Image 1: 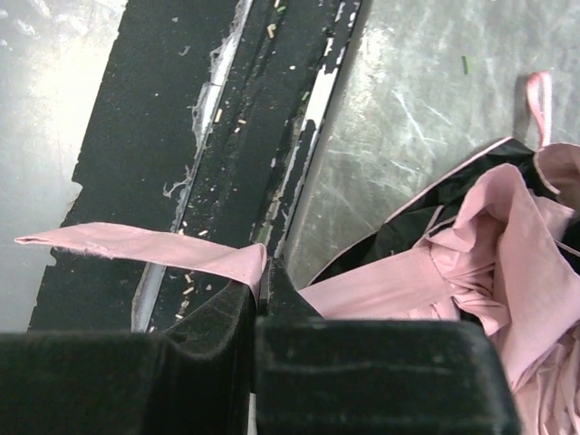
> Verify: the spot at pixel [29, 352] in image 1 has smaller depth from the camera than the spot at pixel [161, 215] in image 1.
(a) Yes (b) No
(a) Yes
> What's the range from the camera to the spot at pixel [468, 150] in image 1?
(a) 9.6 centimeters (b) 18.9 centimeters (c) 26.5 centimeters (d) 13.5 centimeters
(c) 26.5 centimeters
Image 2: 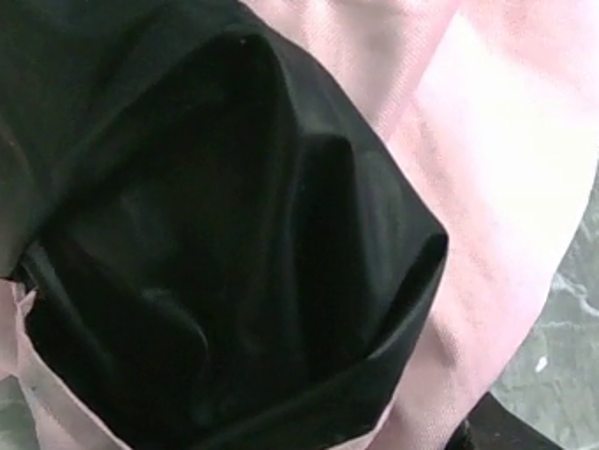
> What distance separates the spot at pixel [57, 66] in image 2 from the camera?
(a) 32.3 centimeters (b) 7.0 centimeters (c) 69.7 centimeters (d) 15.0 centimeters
(b) 7.0 centimeters
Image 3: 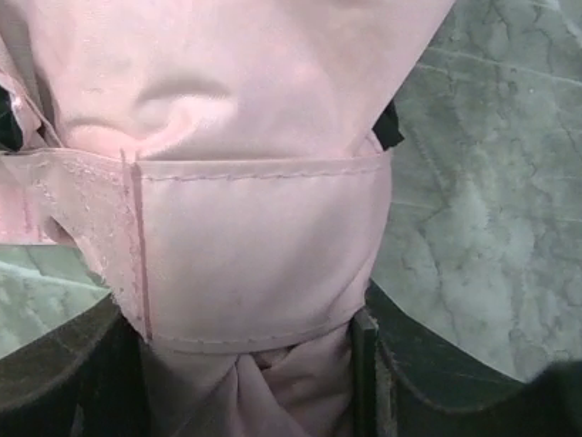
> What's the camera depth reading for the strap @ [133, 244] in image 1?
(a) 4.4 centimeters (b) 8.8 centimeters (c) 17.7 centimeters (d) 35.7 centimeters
(c) 17.7 centimeters
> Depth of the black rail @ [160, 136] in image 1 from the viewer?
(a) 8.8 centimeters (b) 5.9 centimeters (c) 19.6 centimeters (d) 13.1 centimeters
(c) 19.6 centimeters
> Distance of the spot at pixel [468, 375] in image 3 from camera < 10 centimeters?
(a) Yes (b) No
(a) Yes
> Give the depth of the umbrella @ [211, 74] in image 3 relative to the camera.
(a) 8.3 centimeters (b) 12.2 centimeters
(a) 8.3 centimeters
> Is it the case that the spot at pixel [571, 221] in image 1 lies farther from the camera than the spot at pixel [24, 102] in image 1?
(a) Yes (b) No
(a) Yes
